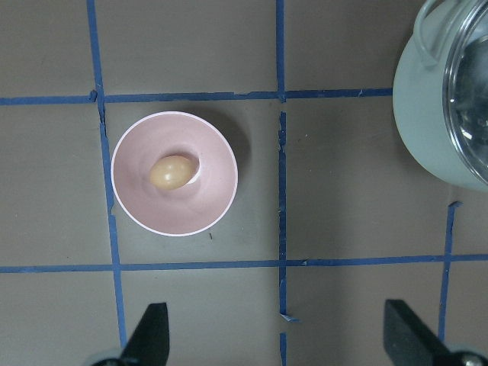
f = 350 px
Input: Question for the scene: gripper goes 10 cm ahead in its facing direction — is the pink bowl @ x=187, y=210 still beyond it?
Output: yes
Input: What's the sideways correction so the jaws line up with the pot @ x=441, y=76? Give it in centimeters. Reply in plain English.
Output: The arm's lateral step to align the jaws with the pot @ x=441, y=76 is 18.0 cm right.
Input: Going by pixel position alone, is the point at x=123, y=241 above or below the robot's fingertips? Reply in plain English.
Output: In the photo, the point at x=123, y=241 is above the robot's fingertips.
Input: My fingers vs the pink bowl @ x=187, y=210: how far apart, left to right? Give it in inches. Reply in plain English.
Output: Taken left-right from the claw, the pink bowl @ x=187, y=210 is located 3.6 in left.
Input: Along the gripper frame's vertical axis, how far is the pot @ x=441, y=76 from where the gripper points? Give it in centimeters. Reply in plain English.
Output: In gripper coordinates, the vertical correction needed to align with the pot @ x=441, y=76 is 14.3 cm up.
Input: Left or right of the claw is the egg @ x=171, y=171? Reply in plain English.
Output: To center on the egg @ x=171, y=171, the arm must translate left.
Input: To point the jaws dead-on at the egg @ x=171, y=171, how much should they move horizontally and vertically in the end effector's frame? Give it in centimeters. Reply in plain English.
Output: To line the gripper up with the egg @ x=171, y=171 in its own frame, it should move 10.6 cm left and 4.2 cm up.
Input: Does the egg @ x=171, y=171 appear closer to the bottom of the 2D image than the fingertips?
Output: No.
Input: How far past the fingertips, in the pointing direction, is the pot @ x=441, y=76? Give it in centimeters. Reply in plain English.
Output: Projected onto the approach axis, the distance from the fingertips to the pot @ x=441, y=76 comes to 20.2 cm.
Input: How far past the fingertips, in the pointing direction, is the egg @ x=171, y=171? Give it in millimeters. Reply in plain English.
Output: Moving straight along its axis, the tool tip reaches the level of the egg @ x=171, y=171 after 291 mm.
